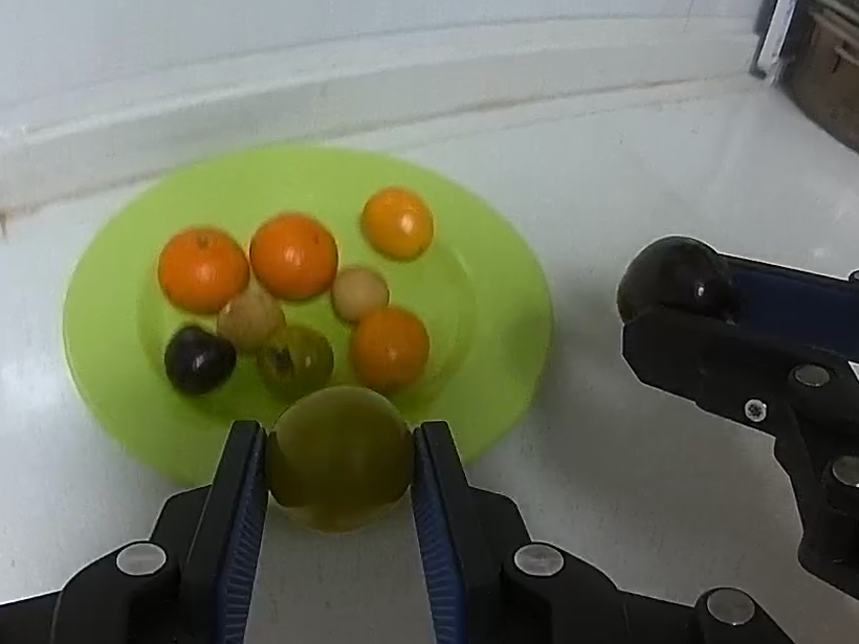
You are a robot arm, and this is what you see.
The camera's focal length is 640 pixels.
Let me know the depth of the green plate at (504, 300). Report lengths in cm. 28.2 cm
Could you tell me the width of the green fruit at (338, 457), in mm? 27 mm
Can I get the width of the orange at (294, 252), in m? 0.037 m
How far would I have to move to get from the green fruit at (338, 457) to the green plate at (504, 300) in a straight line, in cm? 19.1 cm
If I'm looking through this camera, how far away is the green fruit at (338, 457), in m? 0.107 m
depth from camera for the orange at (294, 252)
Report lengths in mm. 269 mm
